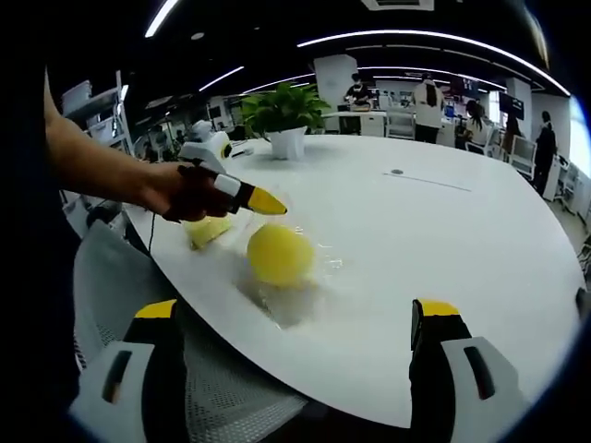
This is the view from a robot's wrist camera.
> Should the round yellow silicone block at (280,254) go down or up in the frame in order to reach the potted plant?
up
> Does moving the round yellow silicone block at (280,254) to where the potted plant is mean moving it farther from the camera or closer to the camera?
farther
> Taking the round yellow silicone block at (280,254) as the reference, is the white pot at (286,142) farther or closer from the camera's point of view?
farther
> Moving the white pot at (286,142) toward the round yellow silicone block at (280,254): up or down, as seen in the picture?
down
